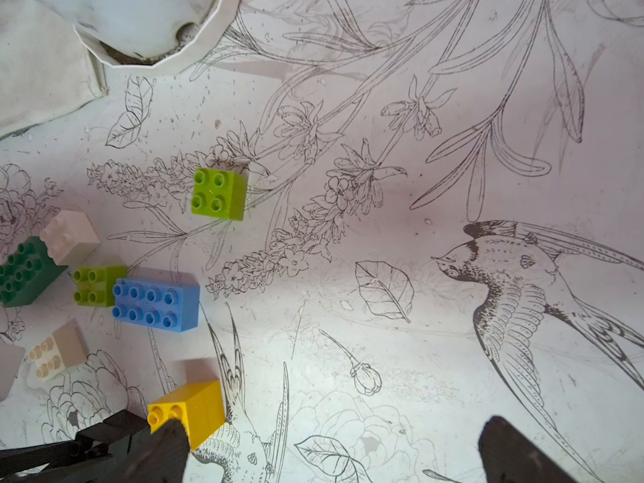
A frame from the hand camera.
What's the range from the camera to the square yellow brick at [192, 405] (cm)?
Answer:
21.4 centimeters
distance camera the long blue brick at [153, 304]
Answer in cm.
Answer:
23.5 centimeters
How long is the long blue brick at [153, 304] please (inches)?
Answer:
2.6 inches
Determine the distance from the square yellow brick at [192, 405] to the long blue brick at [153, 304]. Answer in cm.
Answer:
7.7 centimeters
